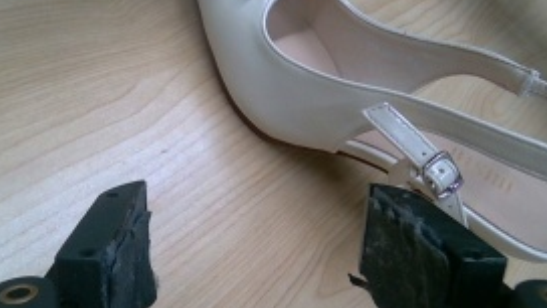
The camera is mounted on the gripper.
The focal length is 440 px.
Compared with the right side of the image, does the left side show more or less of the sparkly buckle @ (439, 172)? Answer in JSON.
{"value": "less"}
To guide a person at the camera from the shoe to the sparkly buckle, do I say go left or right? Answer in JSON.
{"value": "right"}
